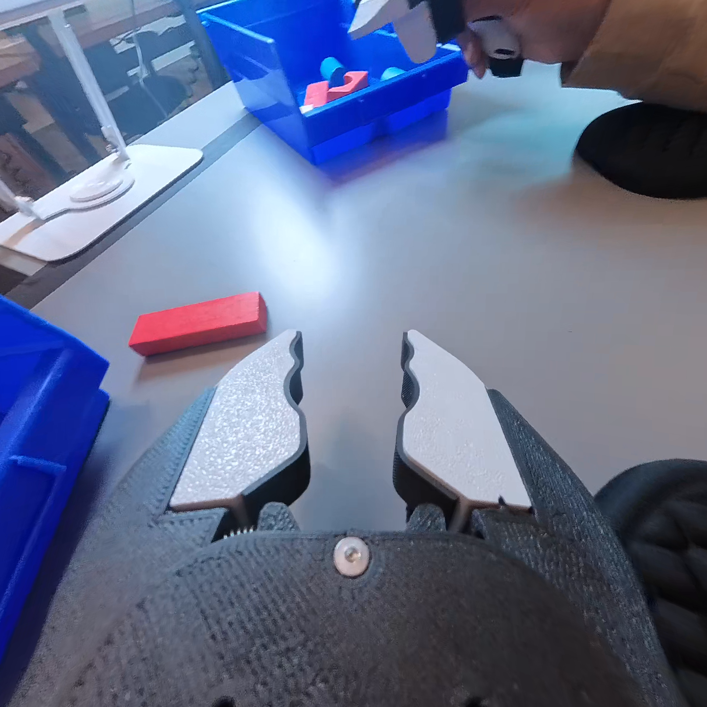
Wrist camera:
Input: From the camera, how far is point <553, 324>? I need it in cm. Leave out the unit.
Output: 18.1
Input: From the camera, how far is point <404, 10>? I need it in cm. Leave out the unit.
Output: 22.5
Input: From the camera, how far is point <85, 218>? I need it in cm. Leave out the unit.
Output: 33.0
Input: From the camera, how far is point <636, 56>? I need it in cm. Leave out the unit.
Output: 22.1
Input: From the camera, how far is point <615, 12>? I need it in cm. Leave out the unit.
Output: 20.8
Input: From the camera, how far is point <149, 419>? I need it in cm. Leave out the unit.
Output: 18.4
